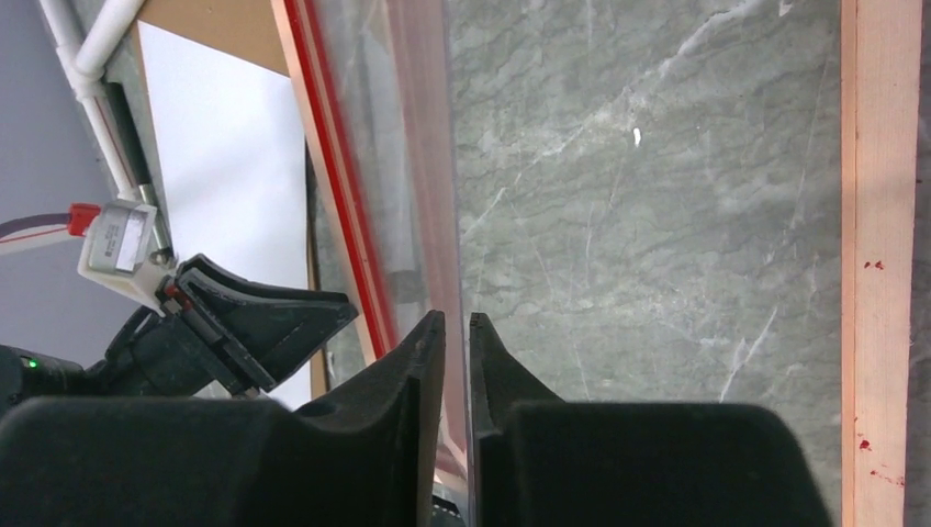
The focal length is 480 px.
The Euclidean distance from the gripper fingertips to the white sheet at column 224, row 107 is 16 inches.
The lateral correction needed for the wood strip at column 881, row 59 is to the right.
